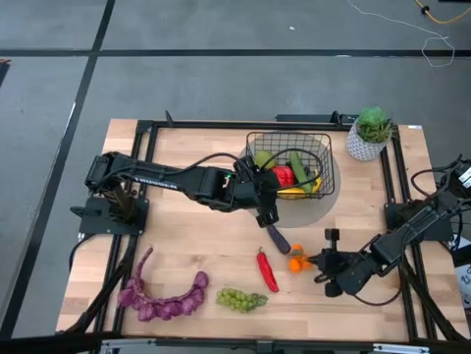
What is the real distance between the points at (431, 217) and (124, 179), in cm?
66.1
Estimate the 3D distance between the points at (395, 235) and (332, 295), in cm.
24.4
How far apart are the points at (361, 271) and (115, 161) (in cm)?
59.4
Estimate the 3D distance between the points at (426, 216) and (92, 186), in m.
0.727
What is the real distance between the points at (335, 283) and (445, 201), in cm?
35.7
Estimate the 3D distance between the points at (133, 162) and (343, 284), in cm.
55.6
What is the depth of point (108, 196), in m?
0.787
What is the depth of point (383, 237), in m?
0.749
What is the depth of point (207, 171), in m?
0.642
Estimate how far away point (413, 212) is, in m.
0.894
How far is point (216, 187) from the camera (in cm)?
63.5
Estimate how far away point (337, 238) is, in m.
0.882
